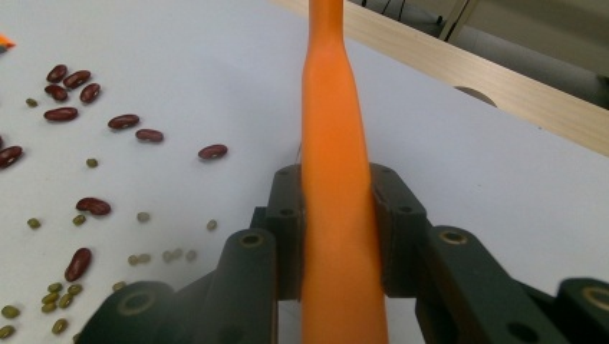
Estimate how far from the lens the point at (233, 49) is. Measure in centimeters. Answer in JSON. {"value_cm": 23.9}
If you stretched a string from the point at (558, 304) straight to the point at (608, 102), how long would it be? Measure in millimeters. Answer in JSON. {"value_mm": 1718}
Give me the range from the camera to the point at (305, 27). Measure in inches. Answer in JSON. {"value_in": 10.5}
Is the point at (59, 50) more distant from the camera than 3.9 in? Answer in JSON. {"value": true}
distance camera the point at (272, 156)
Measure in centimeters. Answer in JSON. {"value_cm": 18.4}
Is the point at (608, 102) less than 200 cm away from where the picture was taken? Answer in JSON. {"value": true}
